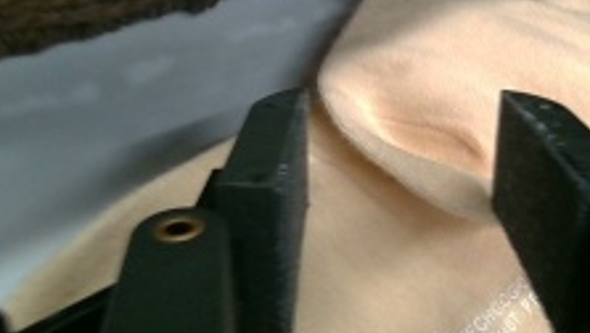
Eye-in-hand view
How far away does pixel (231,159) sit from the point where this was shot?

0.081 m.

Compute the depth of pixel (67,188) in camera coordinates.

0.111 m.

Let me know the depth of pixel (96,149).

0.117 m.

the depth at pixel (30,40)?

0.120 m.

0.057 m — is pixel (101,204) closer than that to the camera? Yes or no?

No.

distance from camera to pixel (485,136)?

0.115 m.

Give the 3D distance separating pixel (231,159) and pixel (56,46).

0.067 m.

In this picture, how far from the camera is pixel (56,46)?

0.127 m.

